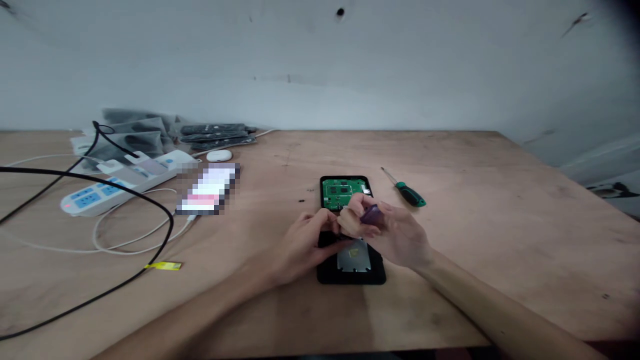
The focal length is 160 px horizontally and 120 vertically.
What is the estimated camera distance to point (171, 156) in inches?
15.47

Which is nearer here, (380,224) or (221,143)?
(380,224)

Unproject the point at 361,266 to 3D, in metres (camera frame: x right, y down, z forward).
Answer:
(0.067, 0.179, 0.250)

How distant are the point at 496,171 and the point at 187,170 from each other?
2.589 feet

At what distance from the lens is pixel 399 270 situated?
0.26 metres

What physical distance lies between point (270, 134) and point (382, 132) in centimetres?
36.9

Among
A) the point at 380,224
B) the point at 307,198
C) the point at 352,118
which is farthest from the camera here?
the point at 352,118

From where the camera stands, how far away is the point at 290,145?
0.47 meters

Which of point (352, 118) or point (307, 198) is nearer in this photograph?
point (307, 198)

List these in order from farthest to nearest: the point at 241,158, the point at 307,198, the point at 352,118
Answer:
1. the point at 352,118
2. the point at 241,158
3. the point at 307,198

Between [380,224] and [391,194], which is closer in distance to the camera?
[380,224]

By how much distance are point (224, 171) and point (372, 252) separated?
379 mm

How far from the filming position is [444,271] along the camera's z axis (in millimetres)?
189

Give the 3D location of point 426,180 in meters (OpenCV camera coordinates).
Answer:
(0.266, -0.001, 0.387)

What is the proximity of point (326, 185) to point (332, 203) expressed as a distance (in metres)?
0.06

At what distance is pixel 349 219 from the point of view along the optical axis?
213 millimetres

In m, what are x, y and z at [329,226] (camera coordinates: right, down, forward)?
(0.017, 0.094, 0.248)

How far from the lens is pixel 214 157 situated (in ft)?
1.34

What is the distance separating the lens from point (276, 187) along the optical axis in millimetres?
362

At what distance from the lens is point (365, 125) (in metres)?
0.50

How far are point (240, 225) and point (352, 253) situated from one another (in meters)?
0.21

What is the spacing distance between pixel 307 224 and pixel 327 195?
13.1 cm

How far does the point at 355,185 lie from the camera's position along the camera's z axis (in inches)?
14.28
